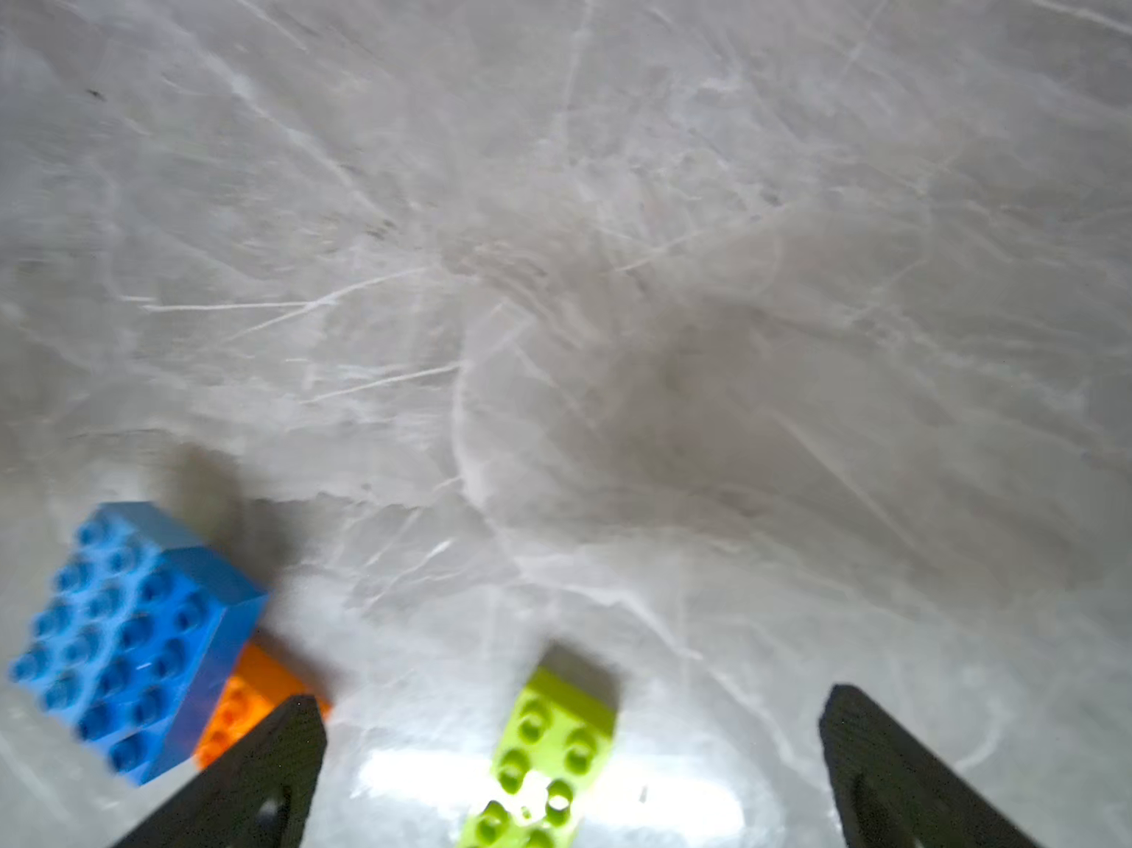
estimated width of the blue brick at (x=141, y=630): 6.8 cm
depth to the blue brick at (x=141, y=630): 16.2 cm
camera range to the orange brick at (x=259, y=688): 18.0 cm
